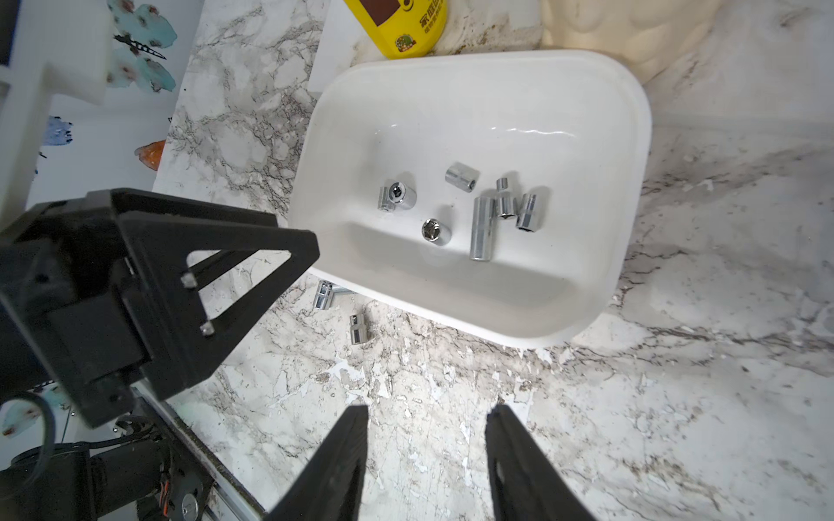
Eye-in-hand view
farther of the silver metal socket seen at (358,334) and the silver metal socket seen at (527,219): the silver metal socket seen at (358,334)
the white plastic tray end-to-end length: 0.243 metres
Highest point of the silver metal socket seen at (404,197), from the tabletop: 0.022 metres
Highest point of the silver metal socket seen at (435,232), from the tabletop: 0.019 metres
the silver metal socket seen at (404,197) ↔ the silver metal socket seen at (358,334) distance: 0.125 metres
